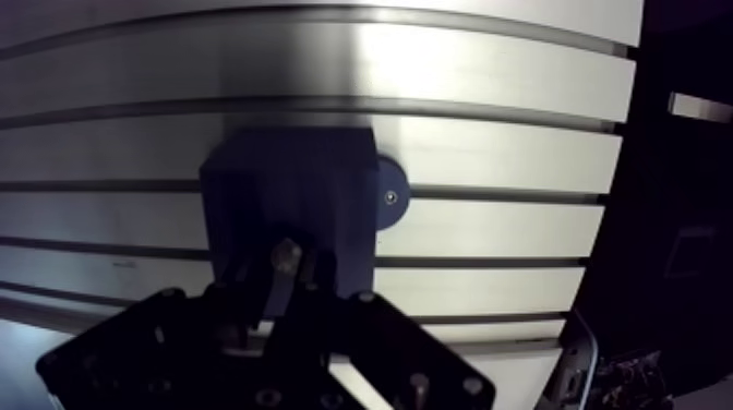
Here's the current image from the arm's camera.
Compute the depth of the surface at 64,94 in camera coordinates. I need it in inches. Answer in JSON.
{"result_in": 8.2}

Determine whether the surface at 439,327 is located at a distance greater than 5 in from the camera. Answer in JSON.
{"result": true}

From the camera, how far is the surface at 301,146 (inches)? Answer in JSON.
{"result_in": 7.6}

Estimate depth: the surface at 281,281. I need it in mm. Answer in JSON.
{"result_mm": 189}

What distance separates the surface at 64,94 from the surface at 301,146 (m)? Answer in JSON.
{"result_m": 0.168}

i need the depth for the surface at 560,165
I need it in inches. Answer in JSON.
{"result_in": 9.3}

